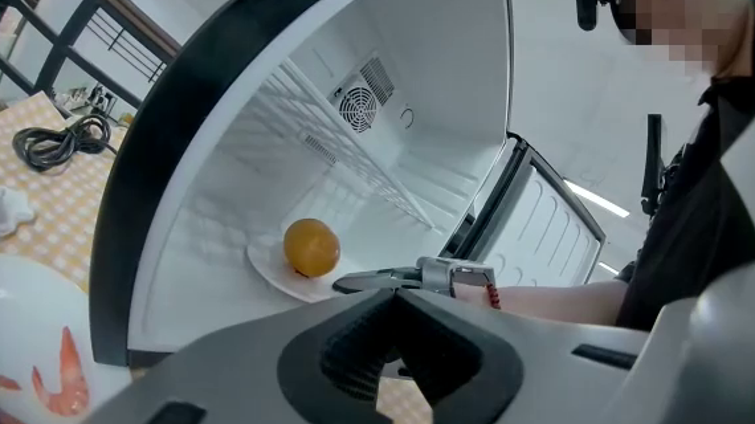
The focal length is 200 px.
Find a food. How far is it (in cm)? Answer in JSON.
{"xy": [313, 249], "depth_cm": 21.8}
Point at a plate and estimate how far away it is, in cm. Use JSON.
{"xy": [310, 292], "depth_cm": 21.1}
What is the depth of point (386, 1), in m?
0.237
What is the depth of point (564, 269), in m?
0.384
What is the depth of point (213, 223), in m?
0.199
